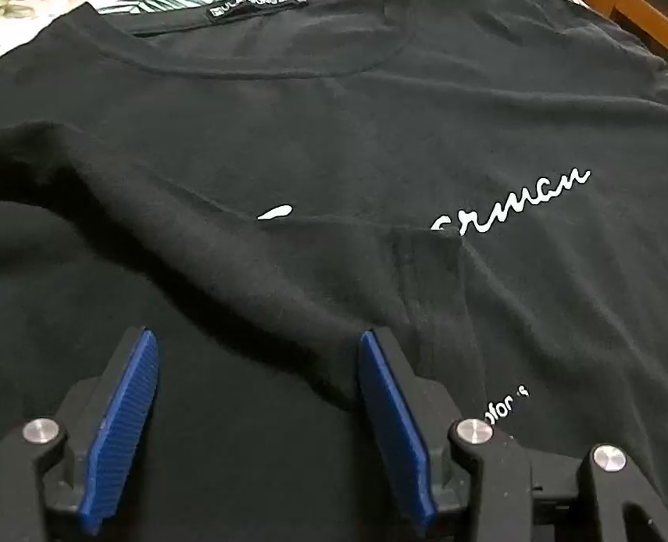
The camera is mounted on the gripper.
Prompt: Seen from the camera, which is farther off, point (369, 462) or point (211, 180)?
A) point (211, 180)
B) point (369, 462)
Response: A

Prompt: Depth of point (120, 384) from the viewer?
A) 156 millimetres
B) 54 millimetres
C) 92 millimetres
D) 265 millimetres
Response: C

Prompt: Which one is closer to the lens, point (49, 500) or point (291, 470), in this image?
A) point (49, 500)
B) point (291, 470)
Response: A

Prompt: Please report the distance between the lens and point (515, 3).
A) 155 millimetres
B) 283 millimetres
Response: B

Prompt: What's the camera's distance to point (542, 160)?
A) 340 millimetres
B) 119 millimetres
C) 574 millimetres
D) 201 millimetres
Response: D

Prompt: Please compute the straight-line distance between point (542, 160) and point (369, 462).
A) 153 millimetres
B) 86 millimetres
Response: A

